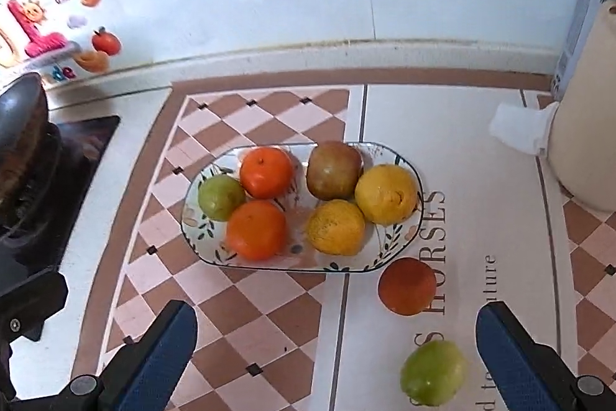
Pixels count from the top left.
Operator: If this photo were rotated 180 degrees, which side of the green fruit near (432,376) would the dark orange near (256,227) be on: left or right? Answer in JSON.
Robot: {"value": "right"}
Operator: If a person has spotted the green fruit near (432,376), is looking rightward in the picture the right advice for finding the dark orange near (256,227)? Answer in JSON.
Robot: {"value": "no"}
